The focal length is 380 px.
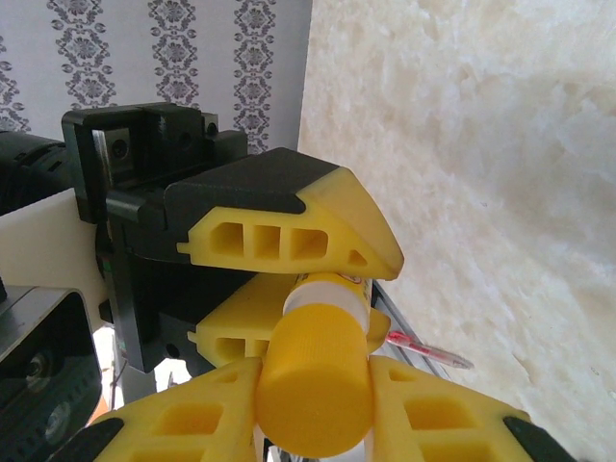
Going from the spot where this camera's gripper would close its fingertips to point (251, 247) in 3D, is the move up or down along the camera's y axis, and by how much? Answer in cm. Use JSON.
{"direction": "up", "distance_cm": 3.2}

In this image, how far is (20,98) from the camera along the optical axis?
0.58 meters

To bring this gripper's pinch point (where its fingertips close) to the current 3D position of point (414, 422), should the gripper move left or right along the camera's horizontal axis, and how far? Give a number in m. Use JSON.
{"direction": "right", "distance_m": 0.019}

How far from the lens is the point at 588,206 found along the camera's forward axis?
232 millimetres

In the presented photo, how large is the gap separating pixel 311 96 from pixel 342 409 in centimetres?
60.8

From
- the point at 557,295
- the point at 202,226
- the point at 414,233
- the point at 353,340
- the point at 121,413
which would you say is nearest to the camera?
the point at 121,413

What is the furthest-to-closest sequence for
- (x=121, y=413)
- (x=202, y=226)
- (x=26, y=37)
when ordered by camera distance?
(x=26, y=37) → (x=202, y=226) → (x=121, y=413)

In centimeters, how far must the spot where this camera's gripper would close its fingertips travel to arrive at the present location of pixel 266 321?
3.7

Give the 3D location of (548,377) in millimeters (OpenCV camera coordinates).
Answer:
(174, 103, 271)

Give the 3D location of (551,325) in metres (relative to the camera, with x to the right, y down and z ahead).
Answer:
(0.172, 0.064, 0.264)

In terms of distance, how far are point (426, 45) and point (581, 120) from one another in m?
0.17

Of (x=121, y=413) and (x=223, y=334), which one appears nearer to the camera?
(x=121, y=413)

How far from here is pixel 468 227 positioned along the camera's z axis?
1.080 feet

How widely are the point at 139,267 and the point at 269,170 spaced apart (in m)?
0.05

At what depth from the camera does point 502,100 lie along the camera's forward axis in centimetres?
28.2

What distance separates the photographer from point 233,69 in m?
0.67

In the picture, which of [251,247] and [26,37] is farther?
[26,37]

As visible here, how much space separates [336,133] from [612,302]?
40.1cm

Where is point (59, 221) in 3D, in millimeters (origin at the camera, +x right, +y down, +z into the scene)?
(-76, -4, 114)

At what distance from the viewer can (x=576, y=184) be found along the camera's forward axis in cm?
23.8

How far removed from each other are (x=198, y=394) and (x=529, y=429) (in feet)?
0.19

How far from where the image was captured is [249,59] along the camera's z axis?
66.7cm

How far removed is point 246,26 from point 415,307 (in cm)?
53.4

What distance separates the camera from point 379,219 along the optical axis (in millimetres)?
120

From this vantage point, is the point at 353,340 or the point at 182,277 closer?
the point at 353,340

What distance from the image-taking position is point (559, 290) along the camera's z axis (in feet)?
0.84

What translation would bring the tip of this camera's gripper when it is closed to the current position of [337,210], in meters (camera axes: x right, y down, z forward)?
(0.008, -0.042, 0.013)
